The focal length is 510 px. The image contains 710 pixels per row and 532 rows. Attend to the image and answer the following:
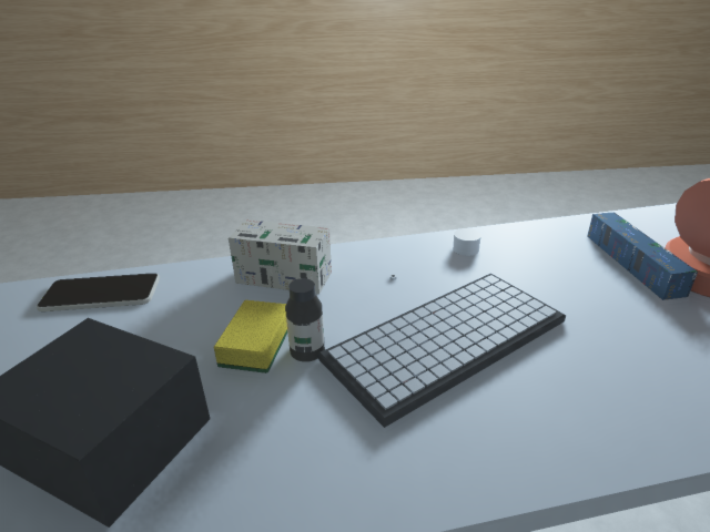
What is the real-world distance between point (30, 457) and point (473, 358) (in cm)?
44.9

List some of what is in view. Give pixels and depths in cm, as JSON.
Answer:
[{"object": "cap", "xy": [466, 242], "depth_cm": 81.7}, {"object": "box", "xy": [642, 256], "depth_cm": 74.5}, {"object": "bottle", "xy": [304, 320], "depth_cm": 58.9}, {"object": "sponge", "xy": [252, 337], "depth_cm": 61.3}]

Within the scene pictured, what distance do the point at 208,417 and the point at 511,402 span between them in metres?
0.33

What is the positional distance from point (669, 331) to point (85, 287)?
807 mm

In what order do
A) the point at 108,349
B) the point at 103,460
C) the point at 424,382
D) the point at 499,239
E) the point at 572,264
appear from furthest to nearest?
the point at 499,239, the point at 572,264, the point at 424,382, the point at 108,349, the point at 103,460

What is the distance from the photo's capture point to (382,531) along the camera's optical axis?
1.437ft

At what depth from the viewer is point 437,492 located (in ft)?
1.54

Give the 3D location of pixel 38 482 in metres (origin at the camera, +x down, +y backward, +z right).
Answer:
(0.200, -0.473, -0.292)

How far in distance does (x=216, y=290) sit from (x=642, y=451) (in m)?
0.57

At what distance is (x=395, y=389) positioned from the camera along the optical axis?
556 millimetres

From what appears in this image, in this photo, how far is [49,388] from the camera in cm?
46.6

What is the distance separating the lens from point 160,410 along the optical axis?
471mm

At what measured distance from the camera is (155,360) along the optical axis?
1.625ft

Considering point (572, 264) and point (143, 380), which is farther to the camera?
point (572, 264)

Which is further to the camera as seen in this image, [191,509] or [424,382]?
[424,382]

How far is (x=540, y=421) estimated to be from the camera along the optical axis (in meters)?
0.54

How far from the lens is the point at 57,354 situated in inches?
19.93

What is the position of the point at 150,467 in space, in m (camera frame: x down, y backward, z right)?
(0.187, -0.476, -0.190)
